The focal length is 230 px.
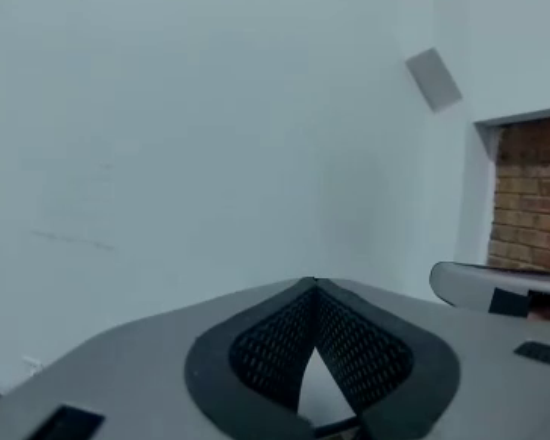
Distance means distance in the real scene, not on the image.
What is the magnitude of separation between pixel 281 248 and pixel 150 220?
35.2 cm

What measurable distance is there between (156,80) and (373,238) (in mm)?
788

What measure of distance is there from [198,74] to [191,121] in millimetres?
127

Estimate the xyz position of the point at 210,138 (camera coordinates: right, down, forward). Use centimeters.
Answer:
(-16.8, -20.1, 55.2)

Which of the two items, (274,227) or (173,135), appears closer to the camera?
(173,135)

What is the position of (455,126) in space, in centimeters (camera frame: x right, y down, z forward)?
(62.2, -30.0, 59.2)

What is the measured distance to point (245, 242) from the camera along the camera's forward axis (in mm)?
624

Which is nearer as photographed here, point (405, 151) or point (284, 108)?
point (284, 108)

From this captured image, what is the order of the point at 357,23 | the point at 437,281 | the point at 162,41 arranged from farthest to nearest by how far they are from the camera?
the point at 357,23
the point at 162,41
the point at 437,281

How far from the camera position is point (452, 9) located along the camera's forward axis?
0.46m

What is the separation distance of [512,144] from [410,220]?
0.49m

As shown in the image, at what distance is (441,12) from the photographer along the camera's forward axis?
455 millimetres

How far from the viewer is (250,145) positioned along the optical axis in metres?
0.58

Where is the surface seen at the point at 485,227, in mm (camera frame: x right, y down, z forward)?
(776, 69, 654)

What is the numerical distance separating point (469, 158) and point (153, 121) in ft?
3.17

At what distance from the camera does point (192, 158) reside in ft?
1.82

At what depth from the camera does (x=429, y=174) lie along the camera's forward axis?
2.360 feet

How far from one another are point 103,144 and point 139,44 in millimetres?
277

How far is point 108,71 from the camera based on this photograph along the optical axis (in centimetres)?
45.7

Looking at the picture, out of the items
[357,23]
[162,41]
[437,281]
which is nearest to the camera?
[437,281]

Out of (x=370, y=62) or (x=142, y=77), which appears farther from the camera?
(x=370, y=62)

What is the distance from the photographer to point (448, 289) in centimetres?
12.4

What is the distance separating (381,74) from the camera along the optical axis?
610 mm
